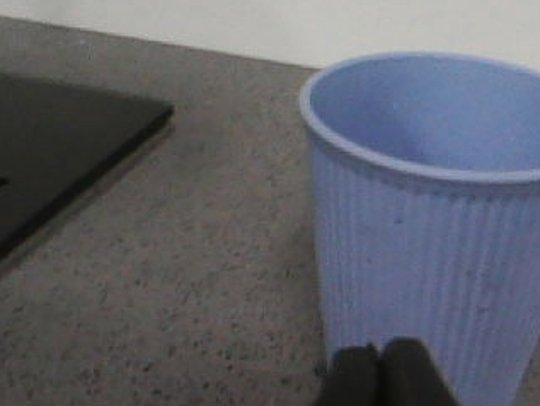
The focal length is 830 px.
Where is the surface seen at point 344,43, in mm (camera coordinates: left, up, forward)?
(-47, 100, 521)

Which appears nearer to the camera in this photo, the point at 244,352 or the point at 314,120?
the point at 314,120

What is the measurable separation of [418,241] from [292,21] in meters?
0.352

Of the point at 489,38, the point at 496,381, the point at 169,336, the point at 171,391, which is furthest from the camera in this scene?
the point at 489,38

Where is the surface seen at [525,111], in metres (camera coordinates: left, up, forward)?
(-0.076, 0.027, 0.241)

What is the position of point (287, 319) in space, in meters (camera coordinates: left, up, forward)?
(-0.006, -0.043, 0.309)

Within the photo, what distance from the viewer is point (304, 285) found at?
1.074 feet

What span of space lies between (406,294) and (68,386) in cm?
12.7

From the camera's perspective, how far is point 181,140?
0.439m

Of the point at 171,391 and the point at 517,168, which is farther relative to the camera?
the point at 171,391

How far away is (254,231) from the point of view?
1.189ft

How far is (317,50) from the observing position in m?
0.529

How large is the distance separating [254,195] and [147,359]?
11.9cm

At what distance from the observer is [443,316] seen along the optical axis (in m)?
0.208

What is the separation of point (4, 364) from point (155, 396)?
53 mm

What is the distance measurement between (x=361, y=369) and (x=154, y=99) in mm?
393

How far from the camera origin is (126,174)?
1.331 ft

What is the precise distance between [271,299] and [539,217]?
14.7 centimetres

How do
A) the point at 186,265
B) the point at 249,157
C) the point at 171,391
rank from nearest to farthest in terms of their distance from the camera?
1. the point at 171,391
2. the point at 186,265
3. the point at 249,157

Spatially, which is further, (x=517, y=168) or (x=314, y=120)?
(x=517, y=168)

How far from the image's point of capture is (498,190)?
18.3cm

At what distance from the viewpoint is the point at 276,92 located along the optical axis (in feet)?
1.615

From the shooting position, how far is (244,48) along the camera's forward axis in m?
0.545
